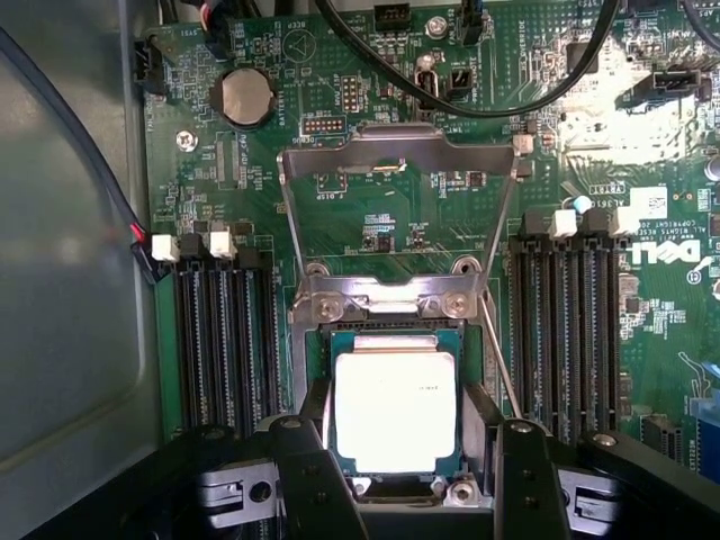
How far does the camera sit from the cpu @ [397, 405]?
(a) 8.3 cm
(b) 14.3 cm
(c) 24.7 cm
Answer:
b
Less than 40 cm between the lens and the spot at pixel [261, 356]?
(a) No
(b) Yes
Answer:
b
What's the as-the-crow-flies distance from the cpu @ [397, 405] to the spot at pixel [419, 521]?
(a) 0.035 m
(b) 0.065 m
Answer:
b
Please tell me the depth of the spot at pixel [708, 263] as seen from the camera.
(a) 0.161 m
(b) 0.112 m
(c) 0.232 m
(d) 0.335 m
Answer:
a
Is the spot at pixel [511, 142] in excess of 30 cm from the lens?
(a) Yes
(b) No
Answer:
b
